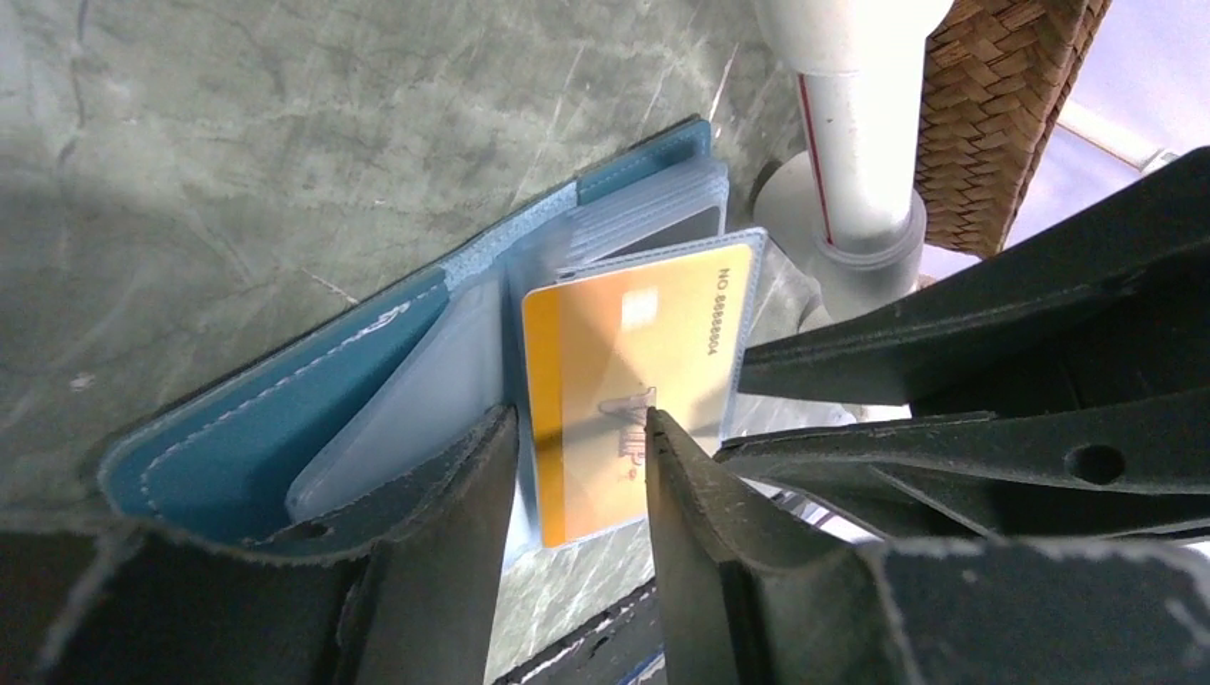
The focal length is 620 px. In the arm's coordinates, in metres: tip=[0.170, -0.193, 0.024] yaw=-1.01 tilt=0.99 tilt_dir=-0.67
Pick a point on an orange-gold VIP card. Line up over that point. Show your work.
Orange-gold VIP card: at (632, 328)
Spot straight below the gripper: (578, 418)
Error right in the image ≈ 0.010 m
Error up in the image ≈ 0.024 m
Image right, in the arm's axes = (cos(yaw), sin(yaw)) = (cos(-1.01), sin(-1.01)) = (0.532, -0.847)
Image up, in the arm's axes = (-sin(yaw), cos(yaw)) = (0.847, 0.532)
Move = error right * image right + error up * image up = 0.010 * (0.532, -0.847) + 0.024 * (0.847, 0.532) = (0.026, 0.004) m
New position = tip + move = (0.170, -0.193) + (0.026, 0.004) = (0.196, -0.189) m
Distance to move = sqrt(0.026^2 + 0.004^2) = 0.026 m
Already lined up (within 0.02 m)? 0.026 >= 0.02, so no
